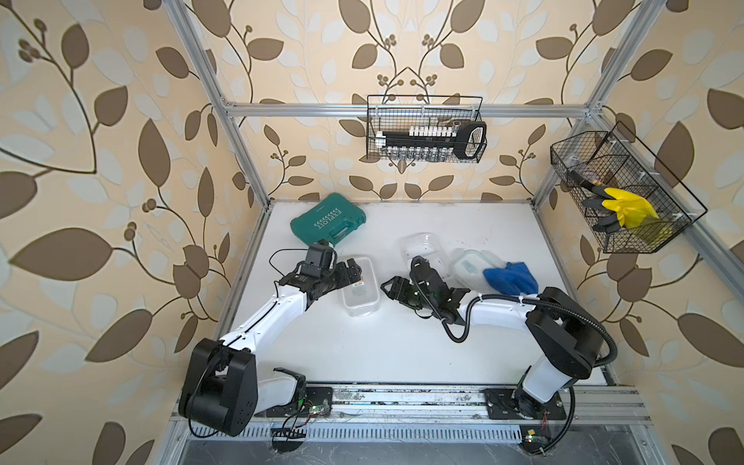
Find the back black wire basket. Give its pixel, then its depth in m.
(429, 129), 0.827 m
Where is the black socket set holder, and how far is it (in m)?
(421, 142), 0.864 m
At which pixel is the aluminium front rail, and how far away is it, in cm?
(350, 404), 76.3 cm
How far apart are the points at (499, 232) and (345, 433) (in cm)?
85.4
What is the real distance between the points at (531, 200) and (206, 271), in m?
1.287
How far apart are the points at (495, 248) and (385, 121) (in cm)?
61.4
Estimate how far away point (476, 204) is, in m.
1.237
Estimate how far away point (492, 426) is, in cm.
72.0
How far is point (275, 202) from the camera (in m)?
1.241
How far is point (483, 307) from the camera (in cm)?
58.6
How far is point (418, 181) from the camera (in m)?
1.189
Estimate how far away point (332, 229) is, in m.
1.078
